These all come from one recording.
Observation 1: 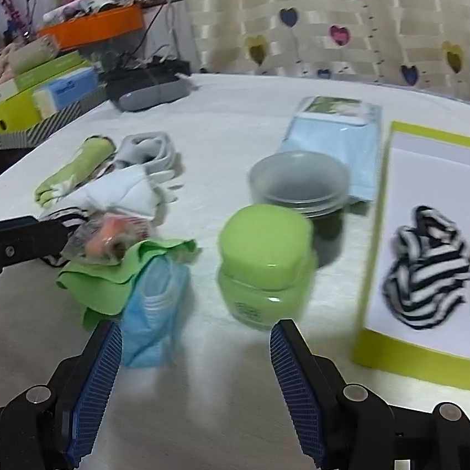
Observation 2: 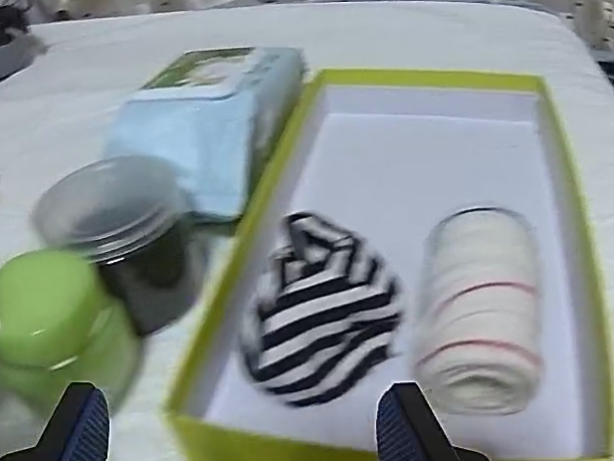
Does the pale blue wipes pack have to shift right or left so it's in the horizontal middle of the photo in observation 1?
Left.

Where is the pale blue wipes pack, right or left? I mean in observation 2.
Left.

